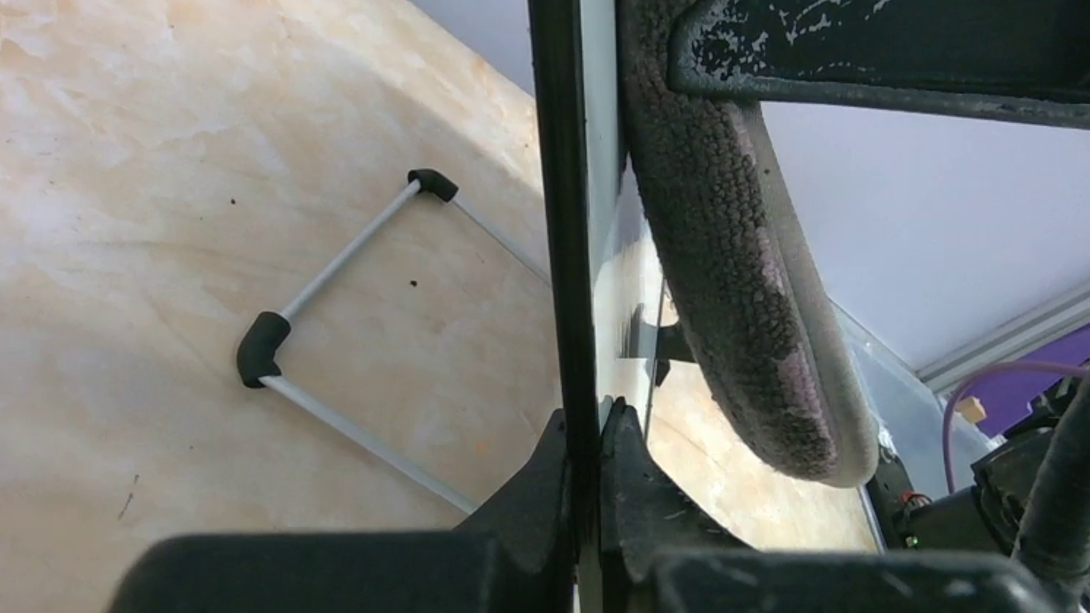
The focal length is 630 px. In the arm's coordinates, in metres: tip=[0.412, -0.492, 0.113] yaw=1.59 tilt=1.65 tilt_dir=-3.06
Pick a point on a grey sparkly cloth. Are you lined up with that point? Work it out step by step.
Grey sparkly cloth: at (760, 325)
Going straight down, the gripper lands at: (591, 421)
Offset right in the picture ≈ 0.004 m
Offset up in the picture ≈ -0.005 m, after correcting for the viewing angle (in raw pixels, the point is above the landing spot)
Picture right, in the arm's axes = (cos(yaw), sin(yaw)) = (cos(1.59), sin(1.59)) = (-0.019, 1.000)
Picture up, in the arm's axes = (-sin(yaw), cos(yaw)) = (-1.000, -0.019)
Move = offset right * picture right + offset up * picture up = 0.004 * (-0.019, 1.000) + (-0.005) * (-1.000, -0.019) = (0.005, 0.004) m
New position = tip + move = (0.412, -0.492) + (0.005, 0.004) = (0.417, -0.488) m
Distance to move = sqrt(0.005^2 + 0.004^2) = 0.006 m
Lined up (within 0.02 m)? 0.006 < 0.02, so yes
